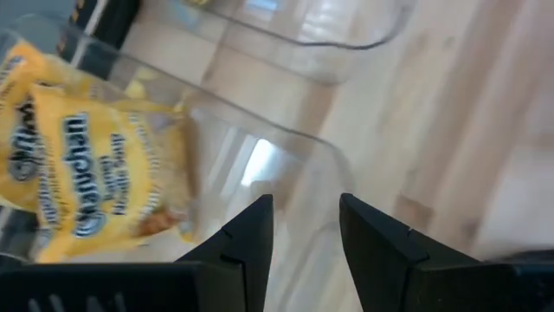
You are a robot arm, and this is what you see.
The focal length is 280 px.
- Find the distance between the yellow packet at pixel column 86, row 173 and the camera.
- about 20 cm
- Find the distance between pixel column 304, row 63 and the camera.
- about 28 cm
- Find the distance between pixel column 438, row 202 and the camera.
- about 26 cm
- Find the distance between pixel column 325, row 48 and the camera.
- about 28 cm
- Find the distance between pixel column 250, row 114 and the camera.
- about 28 cm
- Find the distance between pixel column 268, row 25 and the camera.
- about 29 cm
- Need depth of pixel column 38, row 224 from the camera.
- about 28 cm
